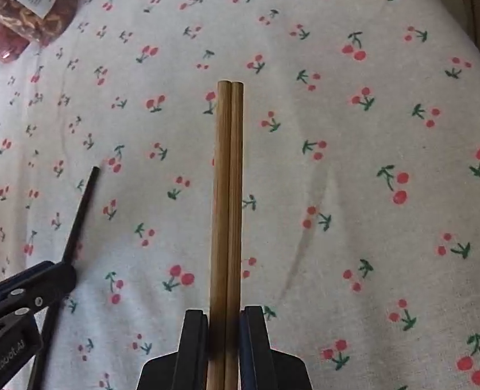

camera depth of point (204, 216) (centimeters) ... 21.0
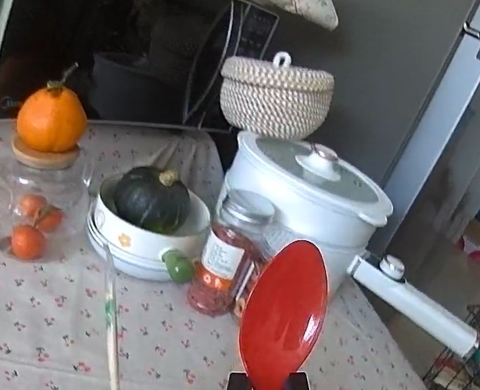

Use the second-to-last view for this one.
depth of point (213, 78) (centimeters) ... 23.9
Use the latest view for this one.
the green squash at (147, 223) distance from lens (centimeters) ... 49.6
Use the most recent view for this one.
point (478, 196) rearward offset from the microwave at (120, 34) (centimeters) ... 74.5
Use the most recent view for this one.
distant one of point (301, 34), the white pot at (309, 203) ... point (301, 34)
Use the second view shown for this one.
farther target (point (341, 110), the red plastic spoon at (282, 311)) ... point (341, 110)
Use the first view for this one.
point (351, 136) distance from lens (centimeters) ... 18.7
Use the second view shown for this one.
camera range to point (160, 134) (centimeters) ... 75.8
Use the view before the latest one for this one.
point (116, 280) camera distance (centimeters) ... 22.1
